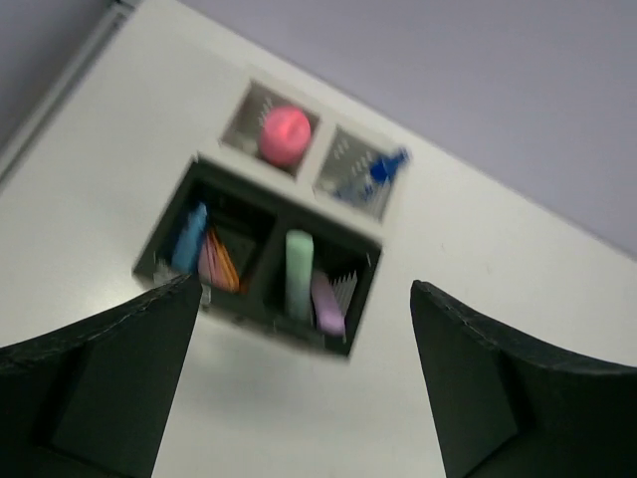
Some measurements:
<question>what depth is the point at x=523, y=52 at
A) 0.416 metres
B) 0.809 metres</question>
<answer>A)</answer>
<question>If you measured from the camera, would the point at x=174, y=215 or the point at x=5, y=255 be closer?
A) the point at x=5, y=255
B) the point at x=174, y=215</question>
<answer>B)</answer>
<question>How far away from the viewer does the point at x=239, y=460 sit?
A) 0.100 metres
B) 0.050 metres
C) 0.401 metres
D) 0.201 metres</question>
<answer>C)</answer>
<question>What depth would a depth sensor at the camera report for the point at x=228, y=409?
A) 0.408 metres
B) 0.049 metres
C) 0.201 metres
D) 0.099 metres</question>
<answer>A)</answer>
